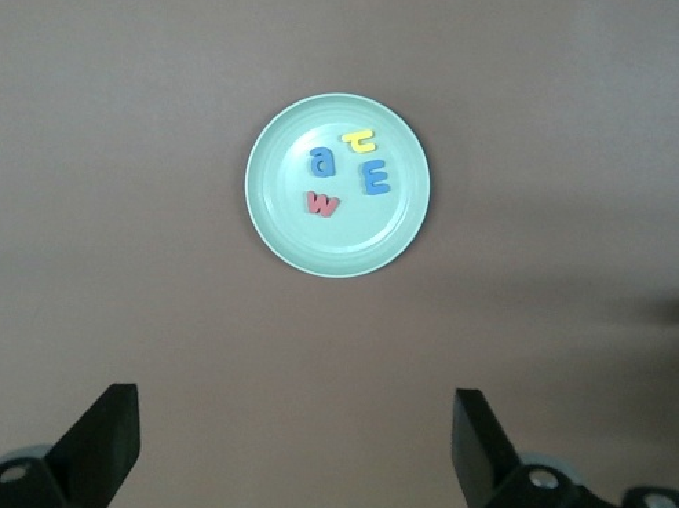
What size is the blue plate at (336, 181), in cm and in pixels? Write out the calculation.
Physical span: about 19.8 cm
Opposite edges: (245, 185), (429, 185)
Apparent span = 429 - 245 = 184 px
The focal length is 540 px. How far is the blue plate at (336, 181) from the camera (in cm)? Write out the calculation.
Distance = focal length * physical span / apparent span = 540 * 19.8 / 184 = 58.1 cm
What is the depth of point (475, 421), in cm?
12.9
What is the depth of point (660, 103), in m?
0.57
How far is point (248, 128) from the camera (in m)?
0.60
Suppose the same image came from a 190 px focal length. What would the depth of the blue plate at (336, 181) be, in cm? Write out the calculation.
Distance = focal length * physical span / apparent span = 190 * 19.8 / 184 = 20.4 cm
